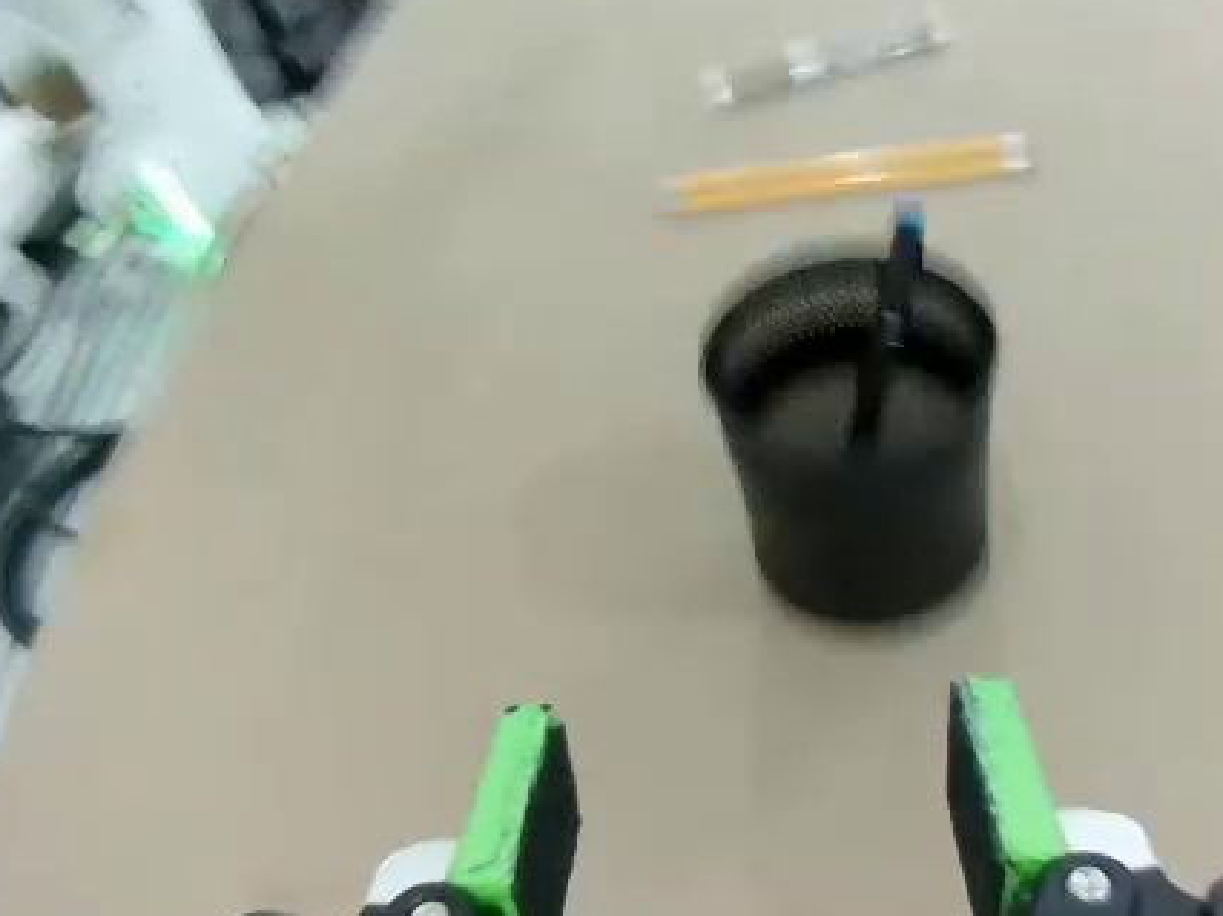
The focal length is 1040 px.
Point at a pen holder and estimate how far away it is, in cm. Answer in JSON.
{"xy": [868, 529], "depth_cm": 29.6}
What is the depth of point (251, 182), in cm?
79.1
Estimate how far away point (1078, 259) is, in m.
0.424
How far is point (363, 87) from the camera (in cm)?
62.2
